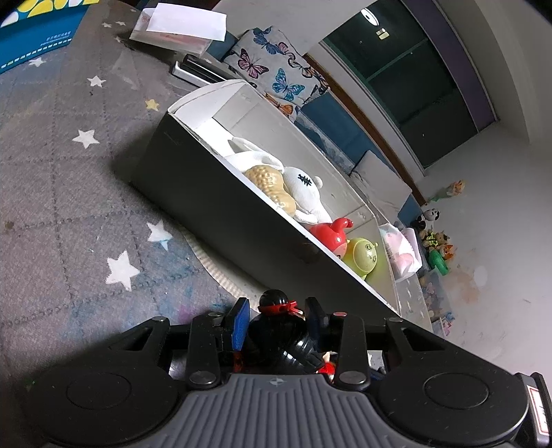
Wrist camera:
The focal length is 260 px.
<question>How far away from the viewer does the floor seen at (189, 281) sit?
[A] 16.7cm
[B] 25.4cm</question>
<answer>[A]</answer>
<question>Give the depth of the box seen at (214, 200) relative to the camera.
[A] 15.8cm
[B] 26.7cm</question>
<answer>[A]</answer>
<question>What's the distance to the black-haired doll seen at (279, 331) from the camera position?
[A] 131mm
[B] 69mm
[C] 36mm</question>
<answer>[A]</answer>
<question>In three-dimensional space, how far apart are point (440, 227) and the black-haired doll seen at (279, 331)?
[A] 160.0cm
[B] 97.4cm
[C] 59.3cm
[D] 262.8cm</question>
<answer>[D]</answer>
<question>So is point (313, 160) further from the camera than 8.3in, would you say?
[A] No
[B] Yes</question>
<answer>[B]</answer>
